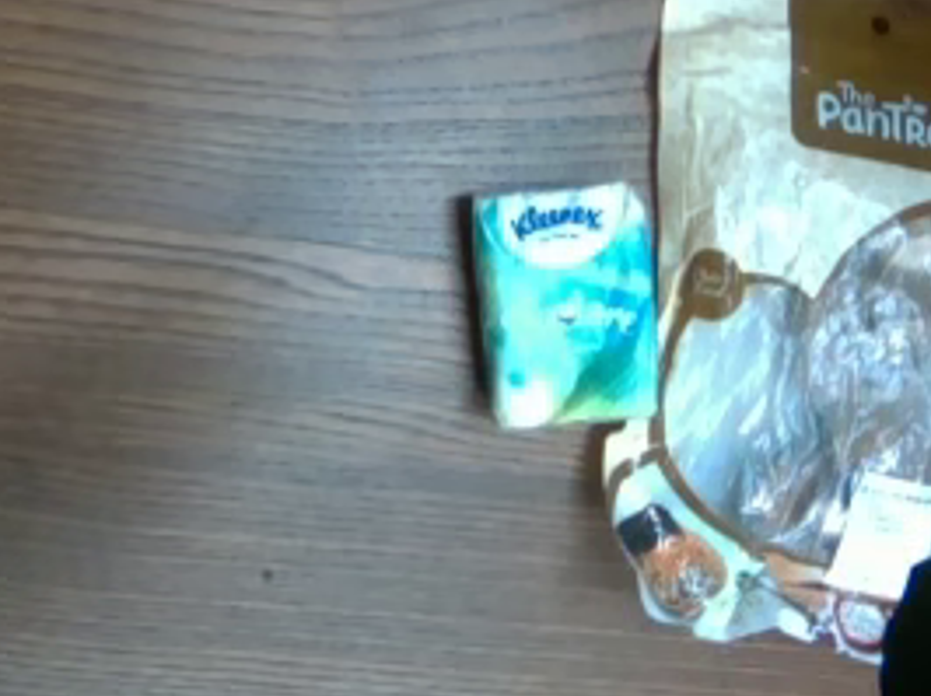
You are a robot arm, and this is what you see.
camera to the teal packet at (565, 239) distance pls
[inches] 14.2
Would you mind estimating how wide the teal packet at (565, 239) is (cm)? 5.3
